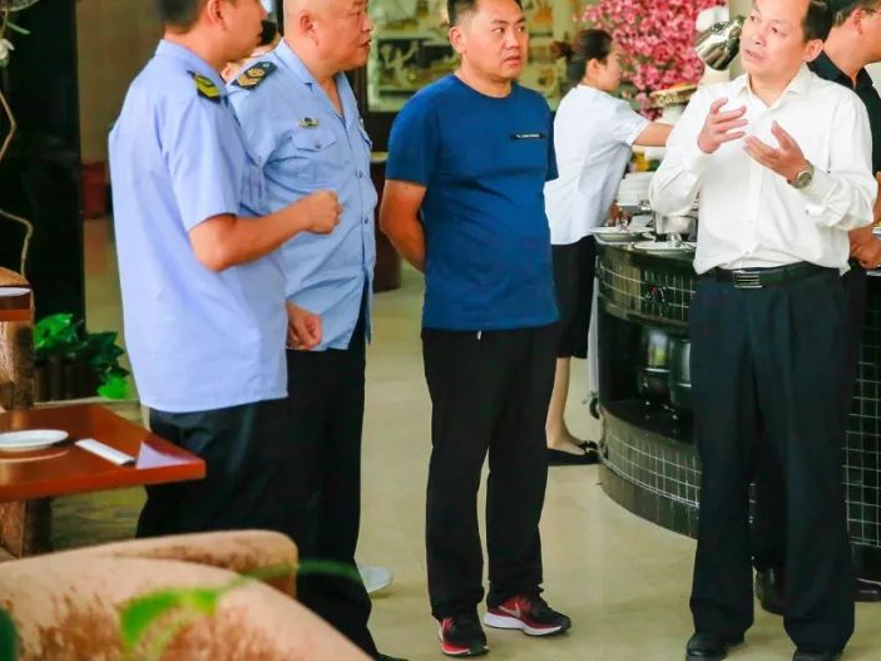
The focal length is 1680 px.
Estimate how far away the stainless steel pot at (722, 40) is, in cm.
527.7
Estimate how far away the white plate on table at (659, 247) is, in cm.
529.3
